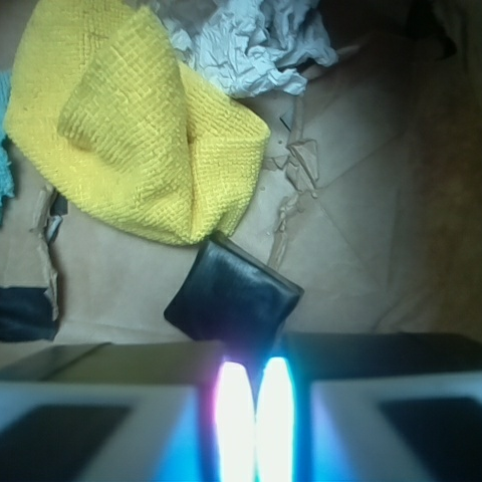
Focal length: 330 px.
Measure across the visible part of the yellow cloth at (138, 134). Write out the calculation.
Physical size ~ 12.5 cm
Edges: (27, 25), (234, 228)
Size in pixels = sqrt((234 - 27)**2 + (228 - 25)**2) = 290 px
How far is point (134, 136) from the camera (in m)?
0.107
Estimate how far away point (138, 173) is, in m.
0.116
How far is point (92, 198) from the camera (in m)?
0.134
